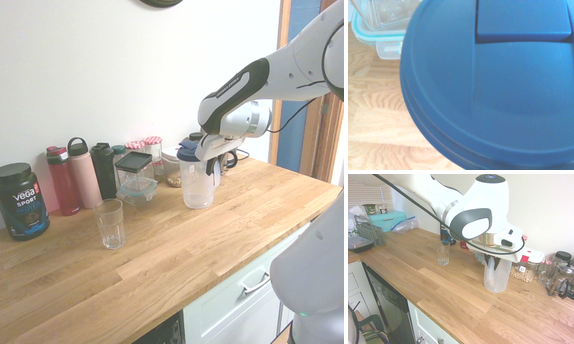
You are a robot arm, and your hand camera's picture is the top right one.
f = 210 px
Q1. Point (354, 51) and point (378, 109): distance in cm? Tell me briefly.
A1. About 11.5 cm, straight-line.

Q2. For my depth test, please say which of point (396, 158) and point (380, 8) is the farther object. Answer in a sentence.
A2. The farther one is point (380, 8).

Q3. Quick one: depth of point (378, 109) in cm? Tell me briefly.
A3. Roughly 31.7 cm.

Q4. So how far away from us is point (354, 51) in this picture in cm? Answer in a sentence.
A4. I'd estimate 36.0 cm.

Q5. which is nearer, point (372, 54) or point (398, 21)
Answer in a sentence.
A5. That's point (398, 21).

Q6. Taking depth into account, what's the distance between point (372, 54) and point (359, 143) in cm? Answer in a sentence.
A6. My estimate is 14.3 cm.

